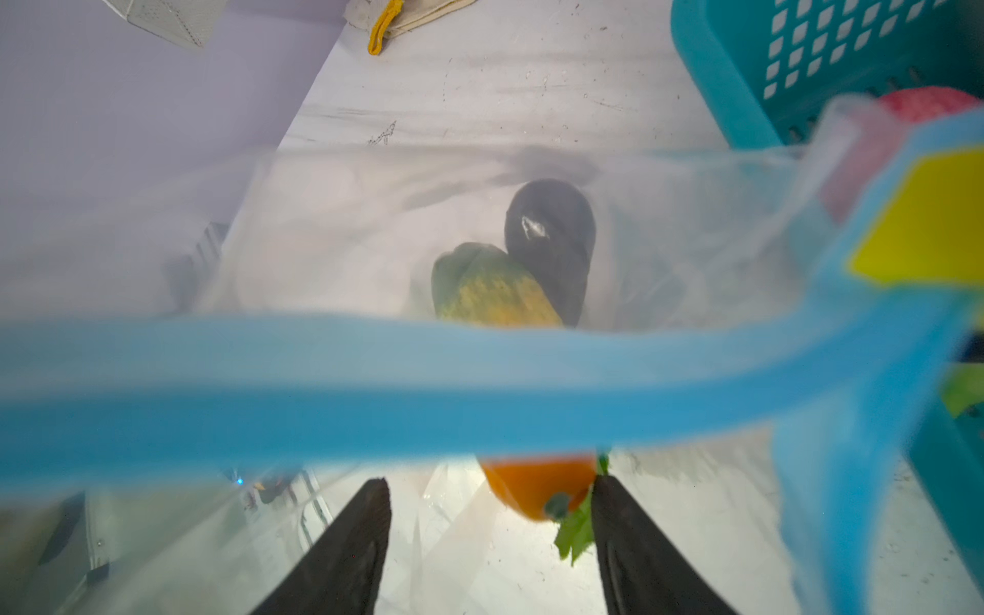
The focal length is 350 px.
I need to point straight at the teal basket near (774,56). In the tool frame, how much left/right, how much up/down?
Go 15.5 cm right and 11.2 cm up.

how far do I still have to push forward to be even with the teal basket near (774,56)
Approx. 15.4 cm.

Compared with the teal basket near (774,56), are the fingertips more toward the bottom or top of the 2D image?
The fingertips are closer to the bottom edge than the teal basket near (774,56).

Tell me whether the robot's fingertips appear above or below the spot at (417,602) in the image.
In the image, the robot's fingertips are above the spot at (417,602).

